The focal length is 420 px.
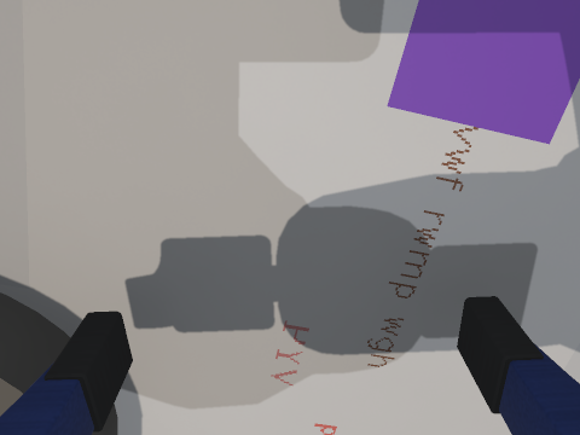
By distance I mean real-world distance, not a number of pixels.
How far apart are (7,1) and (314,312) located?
0.112 meters

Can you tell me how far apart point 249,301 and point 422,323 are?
2.17 inches

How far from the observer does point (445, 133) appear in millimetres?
110

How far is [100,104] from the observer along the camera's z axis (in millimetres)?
107

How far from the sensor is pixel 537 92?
106 millimetres

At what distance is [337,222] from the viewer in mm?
120

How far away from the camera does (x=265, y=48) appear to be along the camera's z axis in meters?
0.102

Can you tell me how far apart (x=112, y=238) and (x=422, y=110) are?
0.091m

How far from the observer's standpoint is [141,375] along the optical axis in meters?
0.141

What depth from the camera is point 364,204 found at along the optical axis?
118 mm

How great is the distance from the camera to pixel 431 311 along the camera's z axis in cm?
13.2

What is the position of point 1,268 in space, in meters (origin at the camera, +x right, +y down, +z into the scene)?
(-0.083, 0.015, 0.125)

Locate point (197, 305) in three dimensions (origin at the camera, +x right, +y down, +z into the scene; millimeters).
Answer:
(-28, 27, 131)

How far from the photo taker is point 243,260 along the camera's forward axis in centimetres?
12.5

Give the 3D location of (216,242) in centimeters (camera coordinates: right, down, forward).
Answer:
(-2.1, 0.7, 12.2)

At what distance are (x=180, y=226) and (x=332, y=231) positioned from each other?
0.043m
